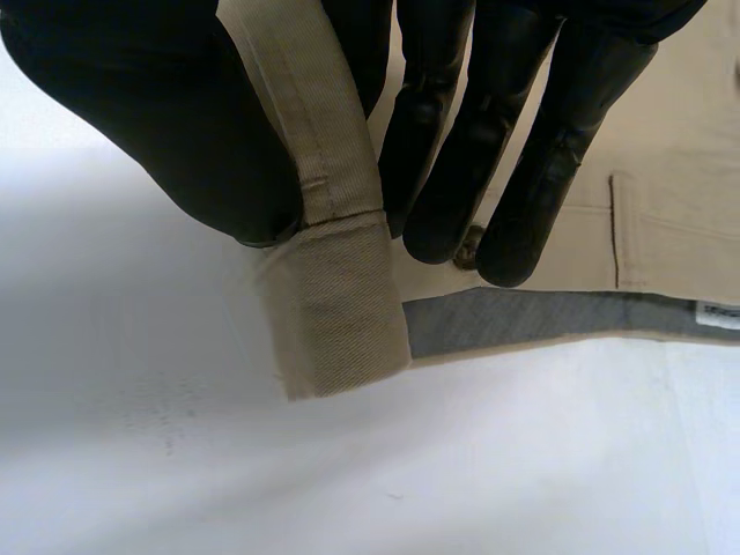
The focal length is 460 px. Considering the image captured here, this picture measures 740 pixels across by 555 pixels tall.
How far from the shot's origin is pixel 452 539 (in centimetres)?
19.8

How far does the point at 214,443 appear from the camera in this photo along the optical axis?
6.97 inches

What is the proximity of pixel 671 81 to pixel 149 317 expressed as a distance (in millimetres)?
285

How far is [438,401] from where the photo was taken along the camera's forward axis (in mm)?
193

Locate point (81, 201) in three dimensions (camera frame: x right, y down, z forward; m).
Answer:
(-0.111, -0.028, 0.176)

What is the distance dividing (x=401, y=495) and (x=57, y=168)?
19.2 cm

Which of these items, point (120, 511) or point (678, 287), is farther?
point (678, 287)

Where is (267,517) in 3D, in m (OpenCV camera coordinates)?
(-0.040, 0.098, 0.182)

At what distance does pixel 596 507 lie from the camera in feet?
0.70

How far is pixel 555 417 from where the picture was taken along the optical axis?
209 millimetres

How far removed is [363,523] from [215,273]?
121 mm

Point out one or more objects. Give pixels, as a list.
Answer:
- beige hem [335, 301]

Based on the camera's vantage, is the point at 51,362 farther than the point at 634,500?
No

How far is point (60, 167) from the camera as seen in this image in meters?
0.18

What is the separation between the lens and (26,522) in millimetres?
166

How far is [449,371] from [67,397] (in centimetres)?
15.2

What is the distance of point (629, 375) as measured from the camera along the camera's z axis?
0.23 metres

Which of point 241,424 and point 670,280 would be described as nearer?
point 241,424
